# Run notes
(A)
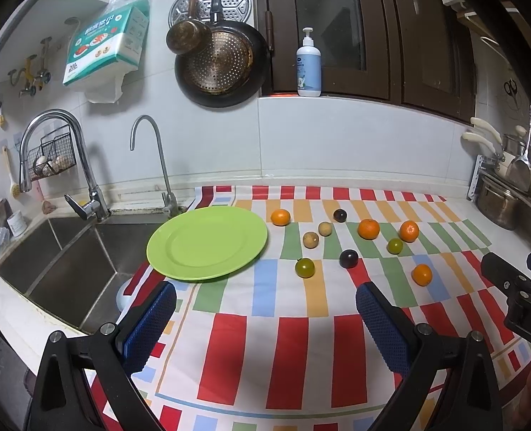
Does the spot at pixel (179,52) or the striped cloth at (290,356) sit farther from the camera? the spot at pixel (179,52)
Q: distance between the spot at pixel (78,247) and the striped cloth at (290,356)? roughly 61.8 cm
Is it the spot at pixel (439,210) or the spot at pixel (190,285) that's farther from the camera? the spot at pixel (439,210)
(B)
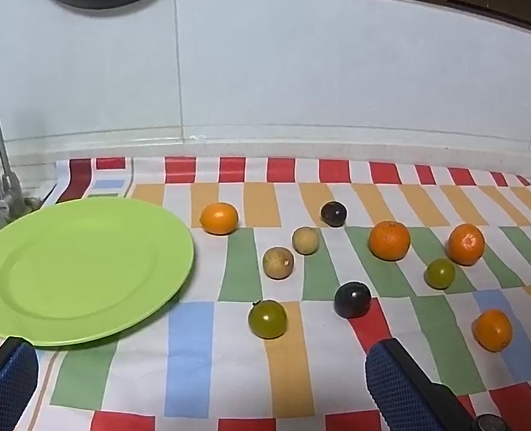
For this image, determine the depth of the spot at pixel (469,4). roughly 52.7 cm
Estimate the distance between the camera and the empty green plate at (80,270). roughly 33.5 cm
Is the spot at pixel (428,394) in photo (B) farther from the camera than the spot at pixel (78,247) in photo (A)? no
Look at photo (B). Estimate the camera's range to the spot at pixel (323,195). roughly 49.4 cm
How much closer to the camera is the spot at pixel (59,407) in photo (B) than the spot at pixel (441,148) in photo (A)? 26.1 cm
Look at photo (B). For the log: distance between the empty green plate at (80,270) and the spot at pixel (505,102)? roughly 65.0 cm
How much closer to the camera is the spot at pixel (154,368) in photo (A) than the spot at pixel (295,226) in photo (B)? 25.0 cm
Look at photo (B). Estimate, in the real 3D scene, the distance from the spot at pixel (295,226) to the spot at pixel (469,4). roughly 48.2 cm
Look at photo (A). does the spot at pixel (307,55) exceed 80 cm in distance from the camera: no
